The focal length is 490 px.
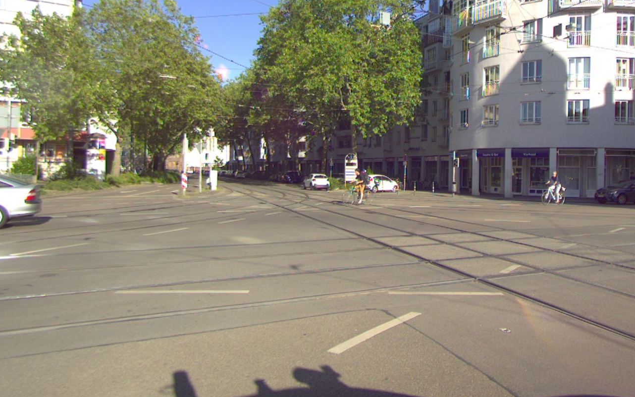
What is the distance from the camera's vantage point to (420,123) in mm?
55292

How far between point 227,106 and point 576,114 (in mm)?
51091

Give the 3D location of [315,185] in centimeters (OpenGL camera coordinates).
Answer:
(-8, 128, -4817)

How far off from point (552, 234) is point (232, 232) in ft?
29.0

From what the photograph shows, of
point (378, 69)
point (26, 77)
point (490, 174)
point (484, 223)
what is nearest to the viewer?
point (484, 223)

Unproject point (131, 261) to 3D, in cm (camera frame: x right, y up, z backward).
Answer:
(-363, -118, -1010)

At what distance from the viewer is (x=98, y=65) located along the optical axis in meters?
41.7

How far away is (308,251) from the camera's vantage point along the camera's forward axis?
10.8 m

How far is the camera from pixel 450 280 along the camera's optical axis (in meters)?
7.88

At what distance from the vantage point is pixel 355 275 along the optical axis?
27.5 feet

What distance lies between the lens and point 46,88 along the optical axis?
28.8m

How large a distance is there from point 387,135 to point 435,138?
12507mm

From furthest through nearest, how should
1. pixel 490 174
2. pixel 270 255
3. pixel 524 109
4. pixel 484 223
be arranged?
pixel 490 174 > pixel 524 109 > pixel 484 223 > pixel 270 255

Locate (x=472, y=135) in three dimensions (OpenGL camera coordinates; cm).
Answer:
(1187, 462, -3619)

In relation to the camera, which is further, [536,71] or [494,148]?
[494,148]

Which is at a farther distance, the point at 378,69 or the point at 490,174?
the point at 378,69

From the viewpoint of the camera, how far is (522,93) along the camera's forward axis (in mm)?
32727

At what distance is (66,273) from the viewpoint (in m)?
9.14

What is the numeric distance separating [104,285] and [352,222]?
9.20 metres

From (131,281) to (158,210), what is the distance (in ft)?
42.7

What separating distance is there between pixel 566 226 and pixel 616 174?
25478 millimetres

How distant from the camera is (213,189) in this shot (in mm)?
36701

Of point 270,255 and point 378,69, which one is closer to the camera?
point 270,255
